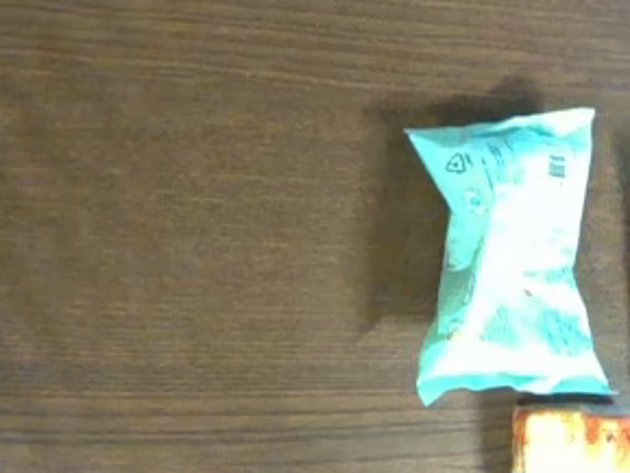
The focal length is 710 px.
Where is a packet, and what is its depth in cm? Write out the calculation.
Pixel: (509, 166)
Opposite edges: (498, 123), (514, 386)
Size in pixels = sqrt((514 - 498)^2 + (386 - 123)^2) = 263 px
Real size: about 11.0 cm
Depth = focal length * real size / size in pixels = 710 * 11.0 / 263 = 29.7 cm
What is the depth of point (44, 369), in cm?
30.9
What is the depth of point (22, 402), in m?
0.307
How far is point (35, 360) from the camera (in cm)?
30.9
